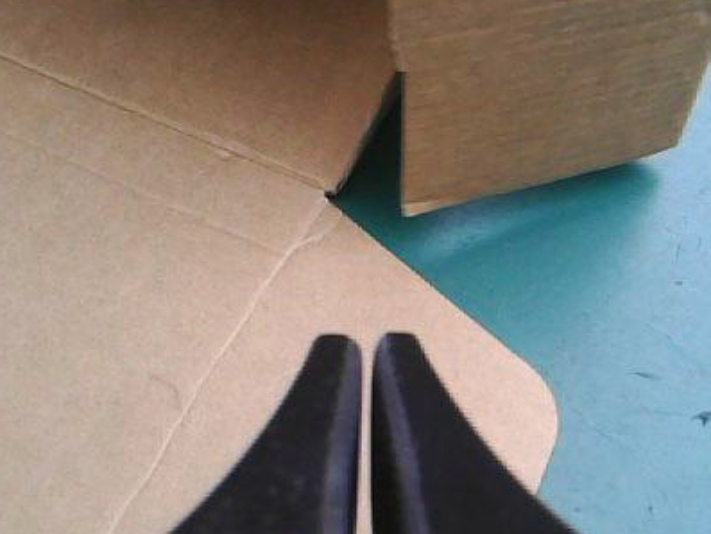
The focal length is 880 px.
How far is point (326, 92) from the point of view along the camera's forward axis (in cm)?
32.0

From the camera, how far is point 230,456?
0.842 ft

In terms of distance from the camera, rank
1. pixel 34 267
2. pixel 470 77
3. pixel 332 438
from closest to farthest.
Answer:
pixel 332 438 → pixel 470 77 → pixel 34 267

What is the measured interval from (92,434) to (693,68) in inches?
8.02

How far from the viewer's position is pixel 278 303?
27.9cm

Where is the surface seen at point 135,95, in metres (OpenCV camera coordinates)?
(-0.080, -0.062, 0.317)

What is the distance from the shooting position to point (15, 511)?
249mm

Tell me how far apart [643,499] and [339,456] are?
0.616 ft

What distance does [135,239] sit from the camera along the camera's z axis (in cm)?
28.9

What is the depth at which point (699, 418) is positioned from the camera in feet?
0.869

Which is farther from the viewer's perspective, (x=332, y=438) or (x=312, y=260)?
(x=312, y=260)

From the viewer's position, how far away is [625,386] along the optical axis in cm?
26.9

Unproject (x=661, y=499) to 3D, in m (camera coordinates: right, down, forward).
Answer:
(0.084, 0.063, 0.254)

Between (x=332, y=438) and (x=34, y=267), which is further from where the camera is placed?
(x=34, y=267)

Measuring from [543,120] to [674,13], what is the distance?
0.047 meters

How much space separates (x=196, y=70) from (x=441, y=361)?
0.466 ft

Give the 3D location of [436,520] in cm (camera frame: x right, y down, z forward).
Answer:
(0.7, 2.1, 7.8)

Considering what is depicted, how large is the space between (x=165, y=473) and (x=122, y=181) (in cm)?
10.1

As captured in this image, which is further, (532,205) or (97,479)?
(532,205)

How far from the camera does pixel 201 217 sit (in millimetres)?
293

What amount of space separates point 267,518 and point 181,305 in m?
0.205

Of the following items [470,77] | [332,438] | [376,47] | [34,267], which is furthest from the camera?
[376,47]

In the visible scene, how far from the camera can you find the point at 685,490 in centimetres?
25.5
